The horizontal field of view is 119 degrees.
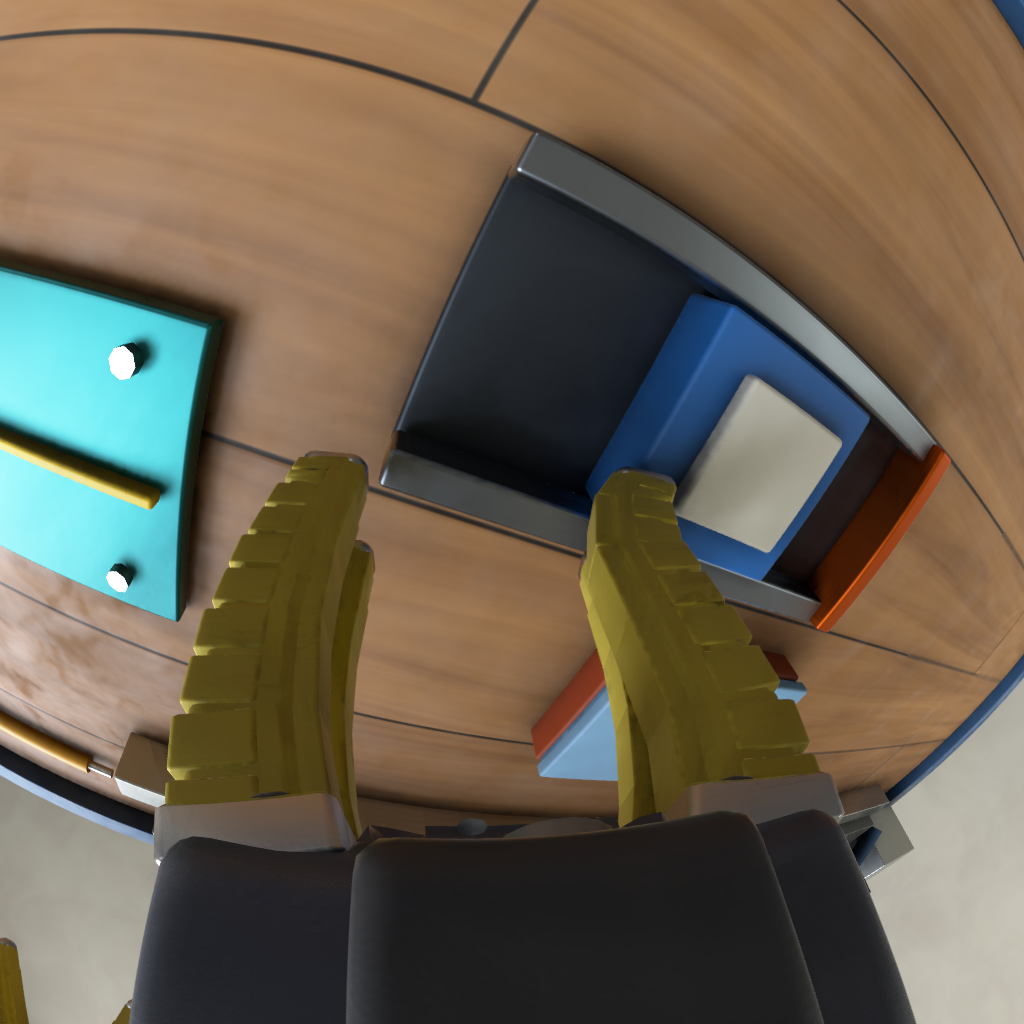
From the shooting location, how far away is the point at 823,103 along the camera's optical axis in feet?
0.383

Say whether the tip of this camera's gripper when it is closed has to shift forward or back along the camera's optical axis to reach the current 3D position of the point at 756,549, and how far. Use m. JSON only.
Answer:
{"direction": "forward", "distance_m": 0.024}

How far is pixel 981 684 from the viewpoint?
1.501 feet

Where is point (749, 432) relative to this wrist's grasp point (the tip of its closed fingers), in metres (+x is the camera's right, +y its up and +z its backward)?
(0.081, 0.029, 0.011)

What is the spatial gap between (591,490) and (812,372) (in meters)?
0.087

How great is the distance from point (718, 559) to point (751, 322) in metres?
0.086

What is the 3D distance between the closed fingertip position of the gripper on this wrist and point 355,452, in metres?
0.061

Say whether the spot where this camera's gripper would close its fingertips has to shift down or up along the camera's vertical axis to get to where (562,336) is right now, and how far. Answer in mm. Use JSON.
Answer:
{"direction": "up", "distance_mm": 61}

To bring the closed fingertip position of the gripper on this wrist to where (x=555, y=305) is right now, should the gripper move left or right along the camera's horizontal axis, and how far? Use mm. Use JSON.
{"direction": "right", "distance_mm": 23}

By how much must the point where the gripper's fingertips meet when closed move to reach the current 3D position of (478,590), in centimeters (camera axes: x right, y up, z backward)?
(-0.5, -2.9, -6.7)

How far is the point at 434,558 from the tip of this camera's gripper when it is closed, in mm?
61

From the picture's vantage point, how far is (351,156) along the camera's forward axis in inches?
4.72

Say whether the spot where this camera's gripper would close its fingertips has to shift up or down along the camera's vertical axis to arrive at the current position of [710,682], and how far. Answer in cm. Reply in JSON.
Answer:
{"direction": "down", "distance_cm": 2.3}

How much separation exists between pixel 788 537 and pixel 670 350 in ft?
0.284

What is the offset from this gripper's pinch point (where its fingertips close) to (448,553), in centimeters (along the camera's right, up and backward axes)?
(-1.7, -1.2, -5.5)

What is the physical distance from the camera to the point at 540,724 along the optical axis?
267 mm

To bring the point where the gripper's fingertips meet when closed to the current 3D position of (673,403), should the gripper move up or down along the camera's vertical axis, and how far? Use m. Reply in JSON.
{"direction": "up", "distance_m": 0.038}

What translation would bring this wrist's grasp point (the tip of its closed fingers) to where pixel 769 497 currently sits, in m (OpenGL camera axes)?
(0.095, 0.010, -0.003)

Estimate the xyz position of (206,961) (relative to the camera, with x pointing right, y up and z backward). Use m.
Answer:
(-0.031, -0.045, -0.028)

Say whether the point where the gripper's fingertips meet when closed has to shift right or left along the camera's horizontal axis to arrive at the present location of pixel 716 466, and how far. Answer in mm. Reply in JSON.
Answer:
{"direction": "right", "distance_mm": 71}
